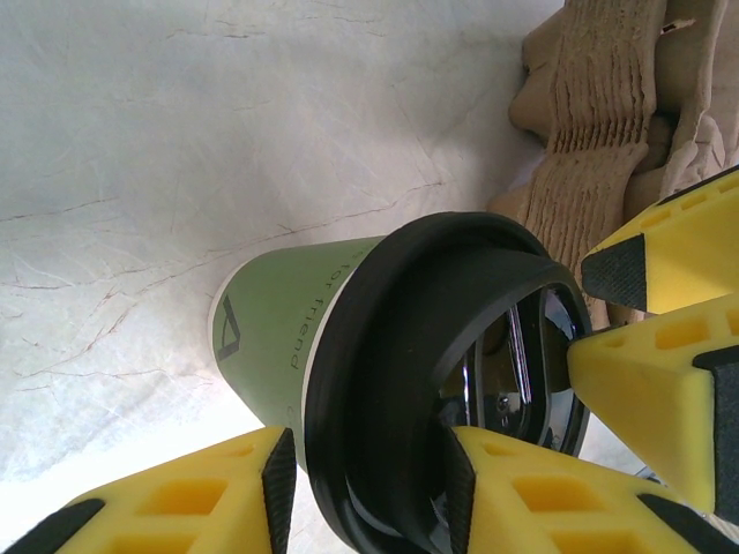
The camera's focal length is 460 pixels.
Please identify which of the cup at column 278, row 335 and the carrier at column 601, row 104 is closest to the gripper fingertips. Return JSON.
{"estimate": "cup"}
